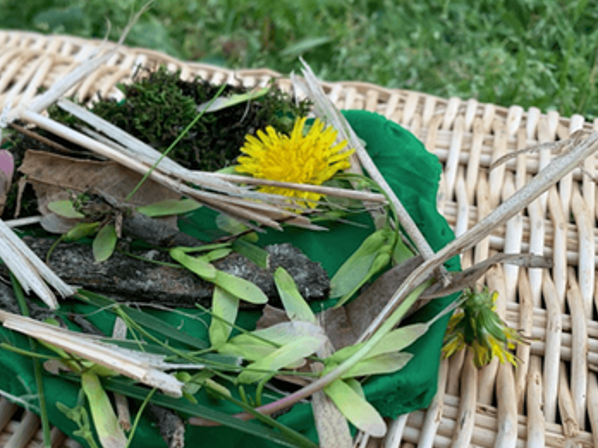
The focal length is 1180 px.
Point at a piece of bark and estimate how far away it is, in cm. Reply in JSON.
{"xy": [176, 278], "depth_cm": 36.8}
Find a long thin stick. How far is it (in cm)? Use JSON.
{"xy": [495, 218], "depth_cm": 35.0}
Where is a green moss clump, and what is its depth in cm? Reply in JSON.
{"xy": [179, 108], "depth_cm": 40.2}
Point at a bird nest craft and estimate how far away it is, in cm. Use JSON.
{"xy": [189, 273], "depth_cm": 36.9}
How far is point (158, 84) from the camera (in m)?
0.41
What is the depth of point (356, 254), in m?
0.37
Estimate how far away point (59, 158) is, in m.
0.39
